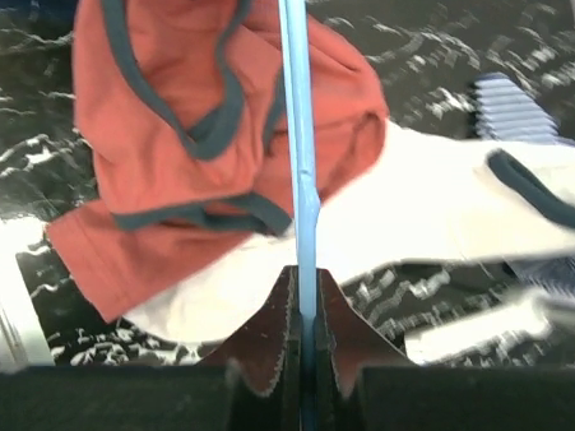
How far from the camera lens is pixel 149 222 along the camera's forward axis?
14.05 inches

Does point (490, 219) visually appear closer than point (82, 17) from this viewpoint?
No

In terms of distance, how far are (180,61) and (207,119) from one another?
46 mm

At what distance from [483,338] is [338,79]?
0.332 metres

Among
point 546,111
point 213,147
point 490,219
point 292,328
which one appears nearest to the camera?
point 292,328

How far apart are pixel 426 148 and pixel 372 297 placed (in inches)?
6.44

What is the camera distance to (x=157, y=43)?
34.4 centimetres

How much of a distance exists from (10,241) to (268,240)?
19.8 cm

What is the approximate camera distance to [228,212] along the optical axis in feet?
1.285

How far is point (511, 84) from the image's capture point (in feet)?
1.818

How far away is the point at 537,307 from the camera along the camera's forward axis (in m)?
0.557

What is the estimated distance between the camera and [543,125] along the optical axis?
565mm

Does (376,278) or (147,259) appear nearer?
(147,259)

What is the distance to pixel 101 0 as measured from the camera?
325 millimetres

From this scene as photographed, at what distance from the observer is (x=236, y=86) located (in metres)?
0.350

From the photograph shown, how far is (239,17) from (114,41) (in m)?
0.095

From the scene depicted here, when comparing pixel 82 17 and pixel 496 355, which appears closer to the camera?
pixel 82 17

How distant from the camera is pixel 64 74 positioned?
1.278 ft

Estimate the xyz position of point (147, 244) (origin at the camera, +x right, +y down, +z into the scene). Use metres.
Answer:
(-0.102, 0.021, 0.370)

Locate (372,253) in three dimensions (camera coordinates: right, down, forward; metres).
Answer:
(0.085, 0.037, 0.495)

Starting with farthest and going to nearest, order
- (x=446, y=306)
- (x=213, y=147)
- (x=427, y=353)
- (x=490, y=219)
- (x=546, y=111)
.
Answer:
(x=546, y=111), (x=446, y=306), (x=427, y=353), (x=490, y=219), (x=213, y=147)

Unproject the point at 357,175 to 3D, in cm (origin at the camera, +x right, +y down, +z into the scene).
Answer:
(6.0, -3.4, 42.1)

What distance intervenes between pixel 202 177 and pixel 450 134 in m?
0.322
